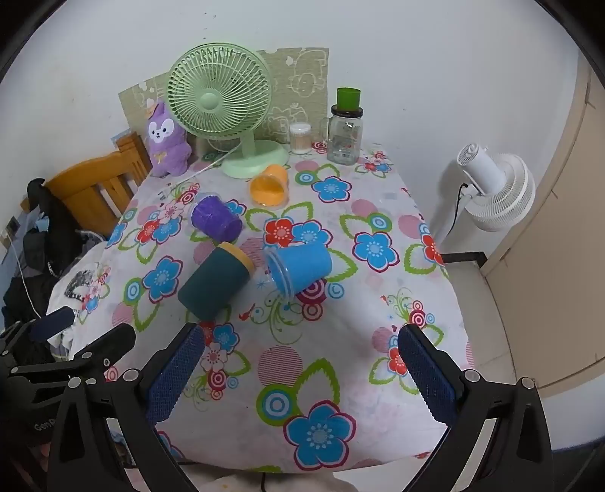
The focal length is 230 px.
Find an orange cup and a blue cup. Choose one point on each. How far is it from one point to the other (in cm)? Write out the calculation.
Orange cup: pixel (269, 185), depth ≈ 43.2 cm
Blue cup: pixel (295, 267), depth ≈ 29.1 cm
Difference across the image ≈ 16.1 cm
Depth difference = 43.2 - 29.1 = 14.1 cm
Distance = √(difference across the image² + depth difference²) = √(16.1² + 14.1²) = 21.4 cm
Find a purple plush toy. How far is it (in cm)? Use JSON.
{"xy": [169, 149], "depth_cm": 49.6}
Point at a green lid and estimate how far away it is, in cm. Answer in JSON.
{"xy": [347, 98], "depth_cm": 40.7}
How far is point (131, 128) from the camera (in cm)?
49.6
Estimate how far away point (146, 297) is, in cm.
34.0
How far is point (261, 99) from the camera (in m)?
0.345
